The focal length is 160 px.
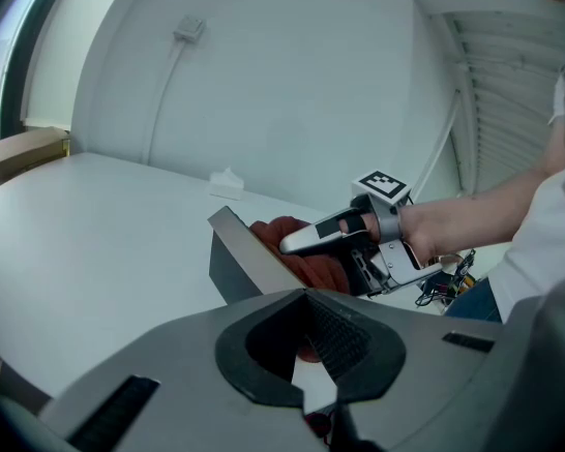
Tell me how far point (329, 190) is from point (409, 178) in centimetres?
91.6

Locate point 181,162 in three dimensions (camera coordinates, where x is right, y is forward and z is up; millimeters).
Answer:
(-376, 506, 226)

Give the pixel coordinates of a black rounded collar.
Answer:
(241, 357)

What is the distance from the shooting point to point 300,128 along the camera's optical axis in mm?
575

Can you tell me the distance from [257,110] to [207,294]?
0.589 m

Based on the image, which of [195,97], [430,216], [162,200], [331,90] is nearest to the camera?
[430,216]

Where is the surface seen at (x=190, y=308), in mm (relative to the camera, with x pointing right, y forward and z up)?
(-122, 182, -109)

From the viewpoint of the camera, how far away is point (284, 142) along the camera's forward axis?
0.587 meters

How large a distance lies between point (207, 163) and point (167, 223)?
35.5cm

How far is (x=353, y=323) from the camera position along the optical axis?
0.063m

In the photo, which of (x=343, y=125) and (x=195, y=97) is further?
(x=343, y=125)

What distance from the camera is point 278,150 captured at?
0.601m

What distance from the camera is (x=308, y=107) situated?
531 mm

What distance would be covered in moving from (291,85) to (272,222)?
590 mm

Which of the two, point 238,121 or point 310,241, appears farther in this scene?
point 238,121

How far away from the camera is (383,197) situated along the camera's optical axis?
0.158 metres

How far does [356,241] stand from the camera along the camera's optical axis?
0.179 m

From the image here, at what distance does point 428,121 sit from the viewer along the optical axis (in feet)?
2.597
